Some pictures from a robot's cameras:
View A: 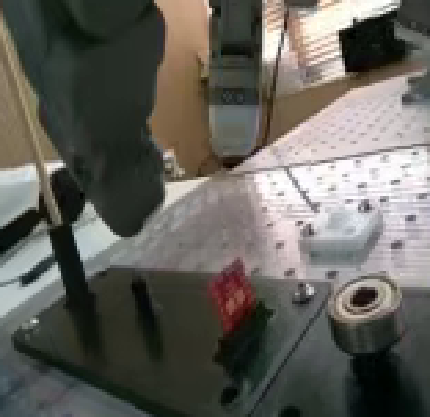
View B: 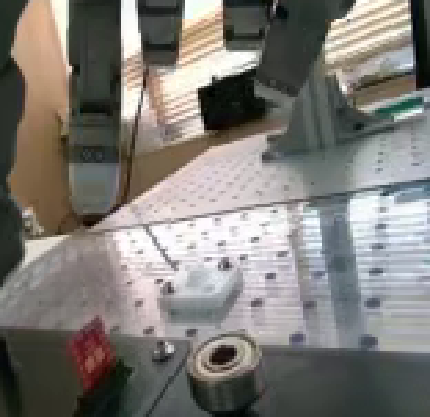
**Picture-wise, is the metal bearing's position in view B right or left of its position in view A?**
left

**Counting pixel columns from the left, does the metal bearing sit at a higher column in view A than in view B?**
yes

